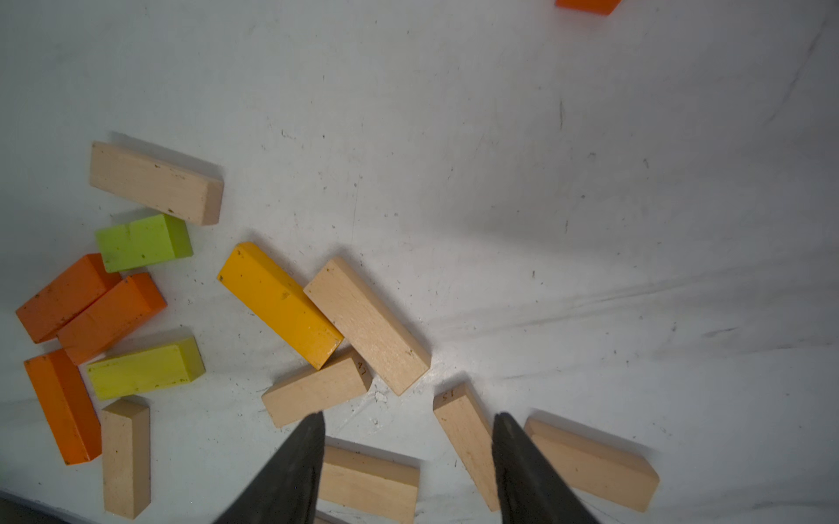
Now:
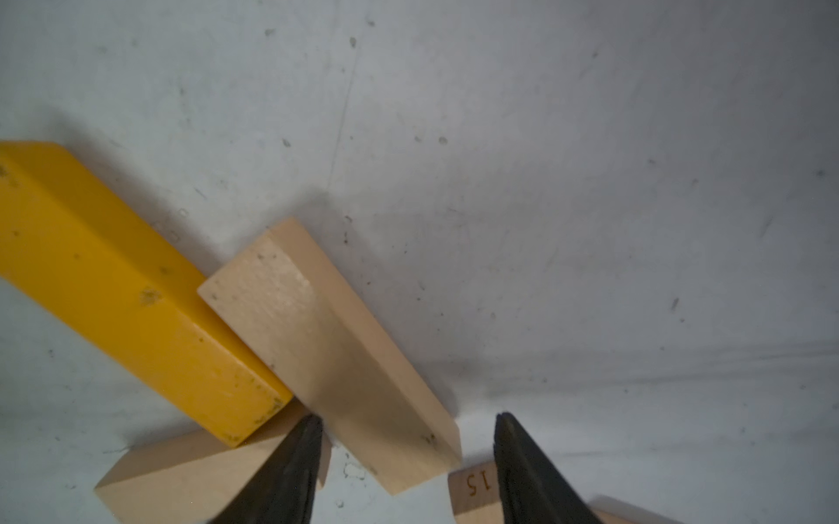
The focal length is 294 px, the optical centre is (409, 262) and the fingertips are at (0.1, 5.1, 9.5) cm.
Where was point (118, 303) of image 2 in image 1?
[274, 299]
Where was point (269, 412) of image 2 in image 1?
[333, 348]
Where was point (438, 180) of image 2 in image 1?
[397, 231]
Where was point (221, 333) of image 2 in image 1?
[313, 308]
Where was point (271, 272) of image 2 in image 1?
[332, 276]
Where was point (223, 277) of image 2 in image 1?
[313, 281]
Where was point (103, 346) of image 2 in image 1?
[267, 320]
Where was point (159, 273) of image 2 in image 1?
[288, 285]
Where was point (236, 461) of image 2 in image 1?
[322, 376]
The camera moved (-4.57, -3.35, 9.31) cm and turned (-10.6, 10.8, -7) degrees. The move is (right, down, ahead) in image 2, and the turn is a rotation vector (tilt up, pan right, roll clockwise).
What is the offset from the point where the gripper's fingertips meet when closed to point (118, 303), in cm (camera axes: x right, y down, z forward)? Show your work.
Match in image 1: (274, 299)
Lens distortion: small
With the camera's turn undone = (274, 299) rotated by (10.6, -10.8, 7) degrees = (199, 223)
Shift in x = 199 - 118 = 81 px
Pixels from centre = 199 - 409 = -210 px
Depth = (focal length * move right - pixels from centre * move ahead) / shift = (294 * (-4.57) - (-210) * 9.31) / 81 = (-1343.58 - (-1955.1)) / 81 = 611.52 / 81 = 7.5 cm
Right of the camera = (x - centre x) * depth / focal length = (118 - 409) * 7.5 / 294 = -7.4 cm
Down from the camera = (y - centre y) * depth / focal length = (303 - 262) * 7.5 / 294 = 1.0 cm
Offset = (right, down, depth) - fingertips = (-7.4, 1.0, 7.5) - (0.1, 5.1, 9.5) = (-7.5, -4.1, -2.0) cm
If I closed now, would that point be between the fingertips? no
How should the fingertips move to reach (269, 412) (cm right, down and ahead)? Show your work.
Match in image 1: (333, 348)
Lens distortion: small
With the camera's turn undone = (333, 348) rotated by (10.6, -10.8, 7) degrees = (267, 282)
Shift in y = 282 - 412 = -130 px
Pixels from centre = 282 - 262 = 20 px
Depth = (focal length * move down - pixels from centre * move ahead) / shift = (294 * (-3.35) - 20 * 9.31) / (-130) = (-984.9 - 186.2) / (-130) = -1171.1 / (-130) = 9.0 cm
Right of the camera ~ -4.3 cm
Down from the camera ~ 4.3 cm
Offset = (right, down, depth) - fingertips = (-4.3, 4.3, 9.0) - (0.1, 5.1, 9.5) = (-4.4, -0.8, -0.5) cm
If I closed now, would that point be between the fingertips? maybe
